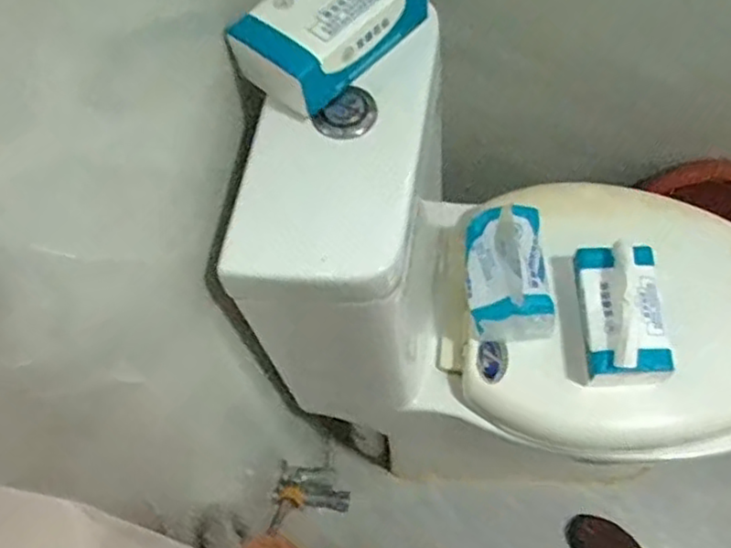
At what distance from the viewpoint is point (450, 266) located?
95.6 cm

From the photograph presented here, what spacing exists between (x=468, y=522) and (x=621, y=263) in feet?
1.957

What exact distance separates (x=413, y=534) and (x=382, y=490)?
93mm

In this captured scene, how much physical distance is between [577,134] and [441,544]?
727mm

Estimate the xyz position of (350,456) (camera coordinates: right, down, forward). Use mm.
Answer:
(-23, 304, 1187)

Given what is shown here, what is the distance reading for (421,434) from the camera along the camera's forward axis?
3.820 ft

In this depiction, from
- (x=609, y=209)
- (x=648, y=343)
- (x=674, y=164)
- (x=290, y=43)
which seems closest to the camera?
(x=290, y=43)

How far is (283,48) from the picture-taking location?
589 mm

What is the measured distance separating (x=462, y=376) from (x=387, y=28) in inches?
16.77

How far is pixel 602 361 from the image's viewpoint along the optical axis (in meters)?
0.759

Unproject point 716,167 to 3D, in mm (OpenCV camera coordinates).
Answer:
(539, -163, 1057)

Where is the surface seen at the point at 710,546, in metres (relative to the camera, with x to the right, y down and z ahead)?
(0.555, 0.439, 1.082)

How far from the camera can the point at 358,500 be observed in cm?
119.9

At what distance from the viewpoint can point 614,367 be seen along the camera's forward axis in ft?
2.456

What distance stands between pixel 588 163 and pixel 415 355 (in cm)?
57.9

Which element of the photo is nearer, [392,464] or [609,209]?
[609,209]

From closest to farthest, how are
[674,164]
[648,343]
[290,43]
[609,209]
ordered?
[290,43] < [648,343] < [609,209] < [674,164]

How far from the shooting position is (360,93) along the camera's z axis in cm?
62.3

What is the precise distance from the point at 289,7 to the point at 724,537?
103.3 centimetres

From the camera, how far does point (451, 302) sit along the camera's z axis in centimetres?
96.6

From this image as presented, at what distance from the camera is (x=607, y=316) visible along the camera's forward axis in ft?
2.520
